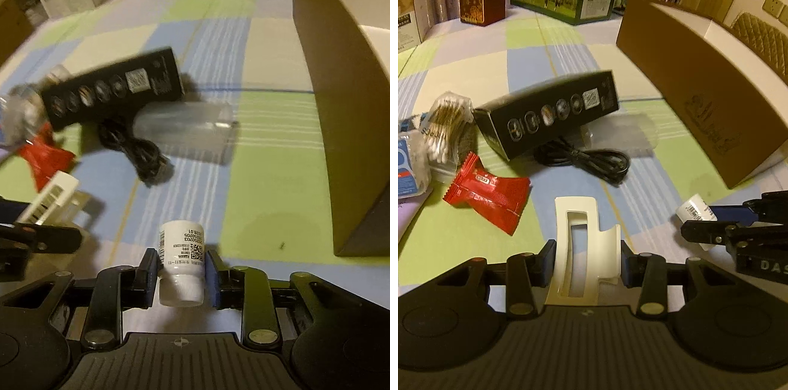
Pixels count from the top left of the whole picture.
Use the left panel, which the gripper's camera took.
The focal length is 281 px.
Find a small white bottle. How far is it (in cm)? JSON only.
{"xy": [181, 266], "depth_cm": 12.4}
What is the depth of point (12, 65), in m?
0.46
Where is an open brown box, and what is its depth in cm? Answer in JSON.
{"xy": [368, 87], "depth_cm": 10.0}
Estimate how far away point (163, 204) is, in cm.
21.2
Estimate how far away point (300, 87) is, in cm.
25.0
